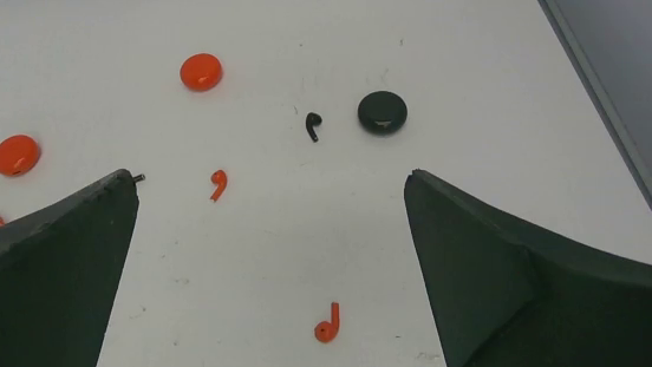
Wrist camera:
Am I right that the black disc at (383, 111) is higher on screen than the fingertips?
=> Yes.
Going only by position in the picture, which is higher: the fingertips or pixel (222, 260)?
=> The fingertips.
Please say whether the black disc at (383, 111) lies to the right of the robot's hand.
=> Yes.
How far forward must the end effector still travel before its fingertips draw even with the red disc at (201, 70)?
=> Approx. 30.3 centimetres.
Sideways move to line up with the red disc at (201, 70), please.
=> Left 8.5 centimetres.
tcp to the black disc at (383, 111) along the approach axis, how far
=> Approx. 21.9 centimetres.
